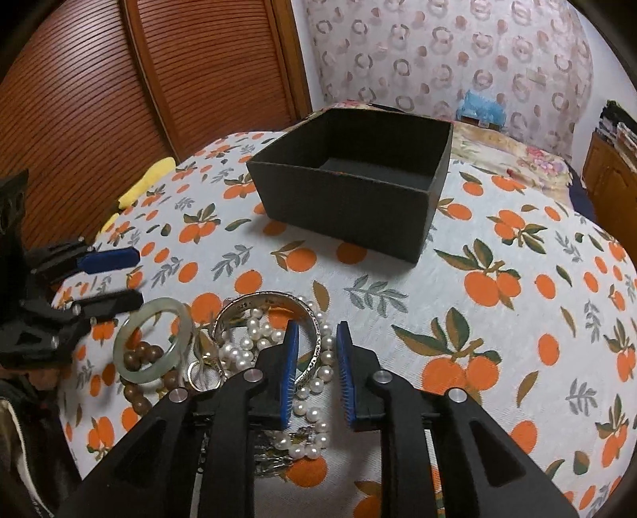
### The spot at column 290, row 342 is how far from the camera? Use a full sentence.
Relative to the camera, the spot at column 290, row 342 sits at a depth of 10.2 centimetres.

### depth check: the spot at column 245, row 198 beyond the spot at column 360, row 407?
yep

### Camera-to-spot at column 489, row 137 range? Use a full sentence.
The estimated depth of the spot at column 489, row 137 from the camera is 84.4 centimetres.

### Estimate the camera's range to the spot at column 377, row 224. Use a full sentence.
From the lens, the spot at column 377, row 224 is about 14.2 centimetres away.

